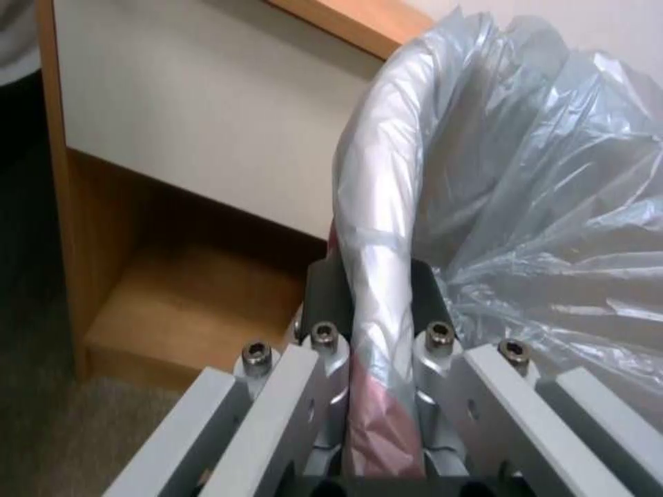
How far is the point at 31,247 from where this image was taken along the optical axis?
510mm

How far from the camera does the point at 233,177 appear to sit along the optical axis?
31.2 cm

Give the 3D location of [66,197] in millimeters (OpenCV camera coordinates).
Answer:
(-258, -38, 325)

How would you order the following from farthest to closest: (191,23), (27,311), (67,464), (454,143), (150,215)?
1. (150,215)
2. (27,311)
3. (67,464)
4. (191,23)
5. (454,143)

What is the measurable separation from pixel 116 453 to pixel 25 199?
306 millimetres

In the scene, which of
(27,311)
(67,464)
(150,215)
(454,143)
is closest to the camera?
(454,143)

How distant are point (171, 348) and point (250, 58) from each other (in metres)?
0.334

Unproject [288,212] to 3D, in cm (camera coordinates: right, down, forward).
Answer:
(-4.2, -2.8, 33.0)

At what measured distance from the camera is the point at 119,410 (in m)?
0.449

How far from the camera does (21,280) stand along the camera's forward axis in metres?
0.494

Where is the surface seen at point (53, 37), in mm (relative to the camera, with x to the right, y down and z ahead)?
(-216, -124, 259)

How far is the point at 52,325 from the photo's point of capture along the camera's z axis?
47.9 centimetres

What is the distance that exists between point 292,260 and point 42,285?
394 millimetres

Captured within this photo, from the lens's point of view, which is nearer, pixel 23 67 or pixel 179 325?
pixel 23 67

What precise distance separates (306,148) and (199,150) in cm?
9.6

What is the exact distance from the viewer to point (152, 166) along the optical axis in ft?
1.011

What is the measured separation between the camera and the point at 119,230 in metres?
0.457

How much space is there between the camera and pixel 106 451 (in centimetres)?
41.7

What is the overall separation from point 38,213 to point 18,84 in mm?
291

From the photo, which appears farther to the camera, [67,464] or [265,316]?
[265,316]

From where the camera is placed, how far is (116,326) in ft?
1.491

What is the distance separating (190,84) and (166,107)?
28 mm

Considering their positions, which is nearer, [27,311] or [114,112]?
[114,112]
